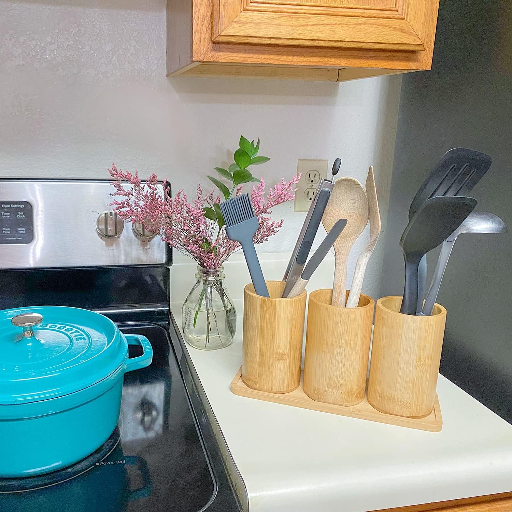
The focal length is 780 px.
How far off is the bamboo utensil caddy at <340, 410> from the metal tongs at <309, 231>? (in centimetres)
Roughly 27.8 cm.
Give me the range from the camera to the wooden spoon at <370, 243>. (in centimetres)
Roughly 118.5 cm.
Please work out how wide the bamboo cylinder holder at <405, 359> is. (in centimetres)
Roughly 10.2 cm.
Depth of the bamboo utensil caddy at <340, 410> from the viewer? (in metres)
Roughly 1.189 m.
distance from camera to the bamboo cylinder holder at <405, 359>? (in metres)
Roughly 1.154 m.
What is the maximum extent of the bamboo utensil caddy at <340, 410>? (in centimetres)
Roughly 32.6 cm.
